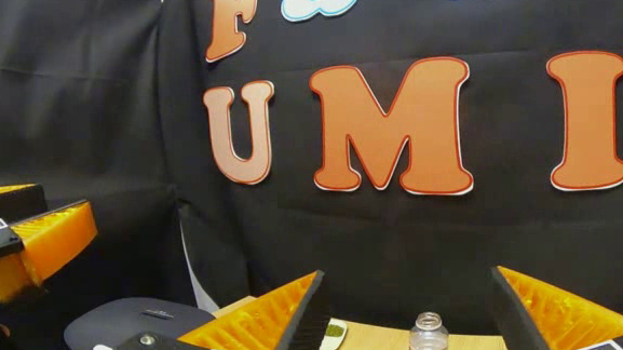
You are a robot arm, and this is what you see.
[request] How far into the scene is the small bottle seen at <427, 349>, counting from the camera (cm)? Tell me briefly.
[reply] The depth of the small bottle seen at <427, 349> is 46.1 cm.
[request] How far into the scene is pixel <308, 229>, counting from the camera (cm)? Tell me briefly.
[reply] The depth of pixel <308, 229> is 91.0 cm.
[request] How far into the scene is pixel <590, 194>, counting from the camera (cm)? Tell me briefly.
[reply] The depth of pixel <590, 194> is 51.5 cm.
